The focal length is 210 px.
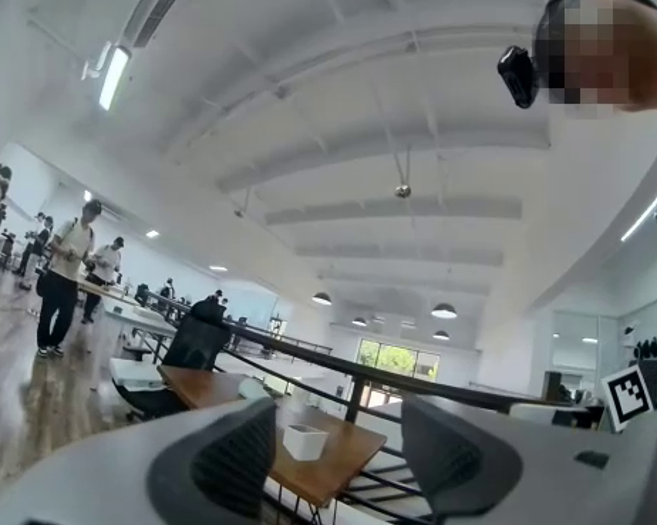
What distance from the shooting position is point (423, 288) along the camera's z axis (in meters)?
5.39

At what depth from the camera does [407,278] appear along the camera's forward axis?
5.46 m

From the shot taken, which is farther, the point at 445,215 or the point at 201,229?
the point at 201,229

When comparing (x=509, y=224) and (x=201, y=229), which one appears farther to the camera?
(x=201, y=229)

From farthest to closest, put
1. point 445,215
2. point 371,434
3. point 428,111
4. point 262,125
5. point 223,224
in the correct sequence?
point 223,224 → point 445,215 → point 262,125 → point 428,111 → point 371,434

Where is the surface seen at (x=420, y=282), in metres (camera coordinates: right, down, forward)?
(2.416, 0.488, 5.348)

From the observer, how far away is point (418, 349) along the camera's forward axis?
5.36 meters

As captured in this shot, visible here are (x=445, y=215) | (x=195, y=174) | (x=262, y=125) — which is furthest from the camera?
(x=195, y=174)

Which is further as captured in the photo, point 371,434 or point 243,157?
point 243,157

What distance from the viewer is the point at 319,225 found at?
16.135 ft

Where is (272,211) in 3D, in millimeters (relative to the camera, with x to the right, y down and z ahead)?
(-1325, -1228, 5022)

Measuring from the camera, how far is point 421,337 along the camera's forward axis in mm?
5425

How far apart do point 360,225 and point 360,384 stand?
12.471 ft

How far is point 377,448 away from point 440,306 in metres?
3.83

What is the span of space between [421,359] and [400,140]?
5.25 meters

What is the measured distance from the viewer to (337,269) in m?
6.21

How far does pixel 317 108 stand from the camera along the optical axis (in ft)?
7.80

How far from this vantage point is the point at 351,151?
2.81m

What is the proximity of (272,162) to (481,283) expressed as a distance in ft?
17.31

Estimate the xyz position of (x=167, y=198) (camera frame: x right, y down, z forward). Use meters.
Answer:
(-3.063, -1.299, 3.560)

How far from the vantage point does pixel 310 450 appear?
18.37 inches

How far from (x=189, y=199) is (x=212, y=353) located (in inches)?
147.39

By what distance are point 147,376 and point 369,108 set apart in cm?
324.1
